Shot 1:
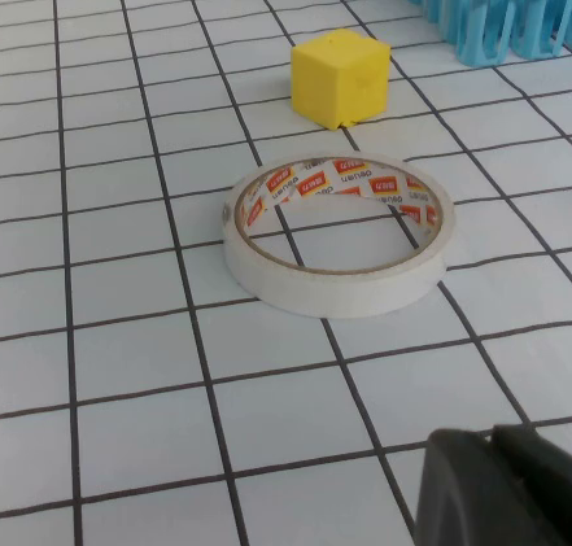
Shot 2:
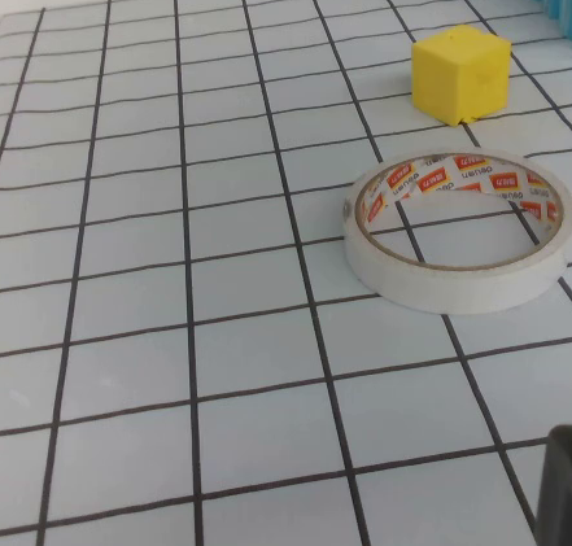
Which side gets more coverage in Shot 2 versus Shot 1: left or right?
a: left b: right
a
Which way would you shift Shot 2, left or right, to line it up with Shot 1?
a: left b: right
a
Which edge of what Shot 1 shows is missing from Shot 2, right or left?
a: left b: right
b
